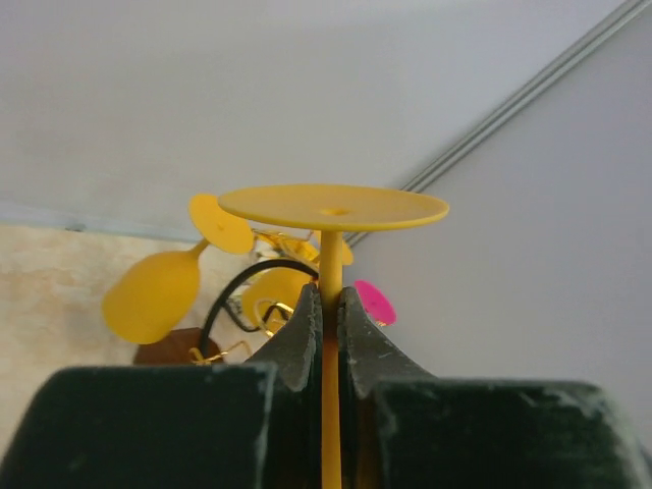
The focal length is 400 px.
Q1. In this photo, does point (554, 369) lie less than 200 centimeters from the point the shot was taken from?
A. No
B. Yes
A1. B

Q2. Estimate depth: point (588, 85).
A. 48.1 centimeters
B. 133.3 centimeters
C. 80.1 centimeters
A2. C

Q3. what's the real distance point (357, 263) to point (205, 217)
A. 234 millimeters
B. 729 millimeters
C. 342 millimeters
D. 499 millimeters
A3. B

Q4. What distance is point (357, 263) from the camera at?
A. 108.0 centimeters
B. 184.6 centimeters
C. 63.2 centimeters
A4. A

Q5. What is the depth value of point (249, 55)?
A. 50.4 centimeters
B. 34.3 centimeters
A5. A

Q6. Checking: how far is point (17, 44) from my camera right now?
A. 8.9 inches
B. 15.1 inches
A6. B

